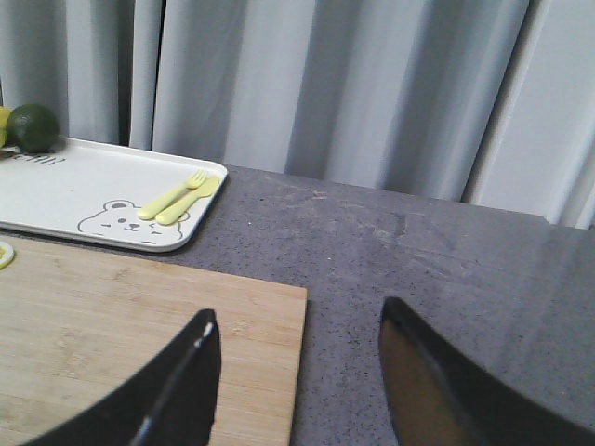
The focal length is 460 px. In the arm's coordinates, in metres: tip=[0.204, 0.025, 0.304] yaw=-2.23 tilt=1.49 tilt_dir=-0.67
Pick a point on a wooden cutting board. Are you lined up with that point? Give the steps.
Wooden cutting board: at (87, 315)
Spot straight below the gripper: below the image
Gap right in the image ≈ -0.154 m
Gap up in the image ≈ 0.210 m
Image right, in the arm's axes = (cos(yaw), sin(yaw)) = (cos(-2.23), sin(-2.23)) = (-0.612, -0.790)
Image up, in the arm's axes = (-sin(yaw), cos(yaw)) = (0.790, -0.612)
Move = gap right × image right + gap up × image up = -0.154 × (-0.612, -0.790) + 0.210 × (0.790, -0.612) = (0.260, -0.007) m
Target = tip + move = (0.204, 0.025) + (0.260, -0.007) = (0.464, 0.018) m
Length of the move = √(0.260² + (-0.007)²) = 0.260 m
Lined up (within 0.02 m)? 0.260 ≥ 0.02, so no
